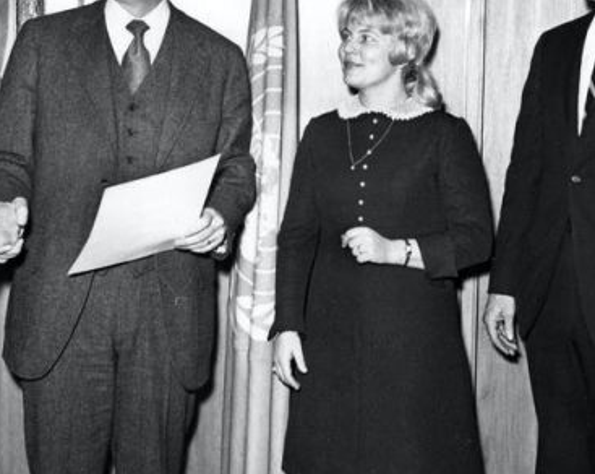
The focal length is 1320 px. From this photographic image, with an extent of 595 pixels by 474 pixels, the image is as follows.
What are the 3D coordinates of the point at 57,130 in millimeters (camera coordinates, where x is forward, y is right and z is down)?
(3048, -555, -245)

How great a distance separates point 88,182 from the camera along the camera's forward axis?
303cm

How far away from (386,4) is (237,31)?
798mm

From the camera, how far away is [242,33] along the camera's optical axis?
389cm

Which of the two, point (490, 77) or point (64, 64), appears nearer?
point (64, 64)

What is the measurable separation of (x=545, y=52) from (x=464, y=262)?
0.71 meters

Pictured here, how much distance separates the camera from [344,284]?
3192mm

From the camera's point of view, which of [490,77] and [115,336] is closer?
[115,336]

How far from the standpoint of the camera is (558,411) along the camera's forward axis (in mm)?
3433

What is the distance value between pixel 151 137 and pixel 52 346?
21.1 inches

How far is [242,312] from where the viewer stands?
10.9 feet

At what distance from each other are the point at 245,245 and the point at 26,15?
1056mm

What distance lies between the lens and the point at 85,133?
304cm

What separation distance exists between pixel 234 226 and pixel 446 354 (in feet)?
1.96

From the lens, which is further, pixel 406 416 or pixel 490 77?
pixel 490 77

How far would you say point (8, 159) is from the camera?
3.04 metres

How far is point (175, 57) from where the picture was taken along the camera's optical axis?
3135 mm

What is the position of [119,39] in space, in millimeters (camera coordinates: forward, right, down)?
(3140, -424, -467)

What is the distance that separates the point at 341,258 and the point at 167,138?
51cm

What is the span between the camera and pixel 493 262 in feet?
11.7

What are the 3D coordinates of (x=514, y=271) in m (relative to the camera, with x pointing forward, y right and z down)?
(3.46, 0.57, 0.09)
